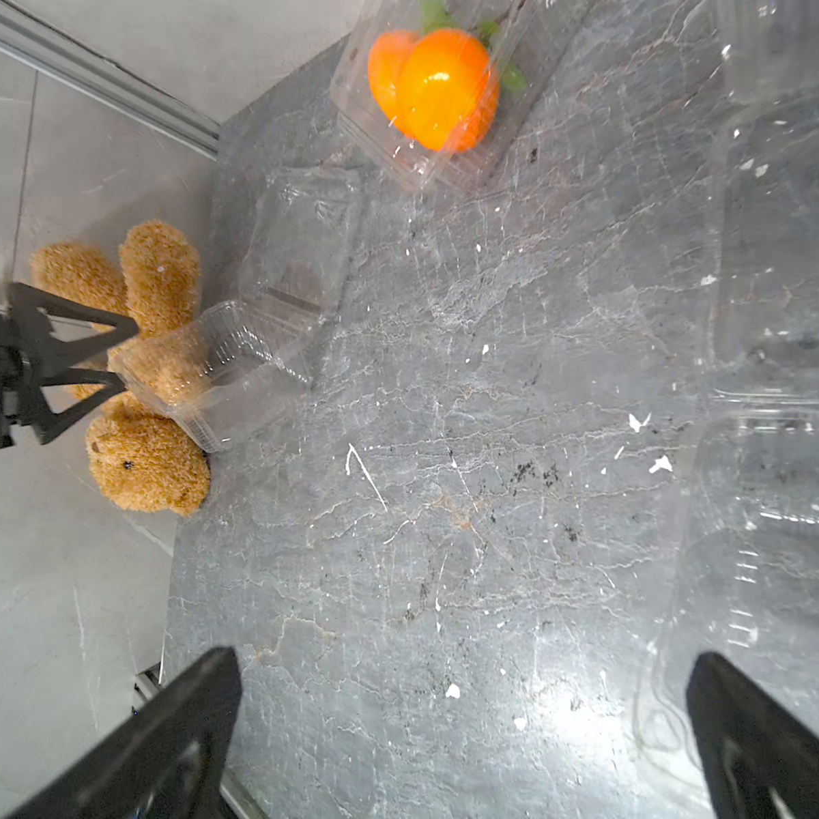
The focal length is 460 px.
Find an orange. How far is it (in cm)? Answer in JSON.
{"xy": [450, 78], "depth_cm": 26.4}
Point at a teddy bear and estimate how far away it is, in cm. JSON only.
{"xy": [149, 470], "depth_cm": 50.0}
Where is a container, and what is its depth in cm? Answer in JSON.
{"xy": [222, 382], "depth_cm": 53.1}
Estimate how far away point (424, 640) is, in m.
0.323
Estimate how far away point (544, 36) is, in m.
0.302
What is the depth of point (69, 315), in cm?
34.1
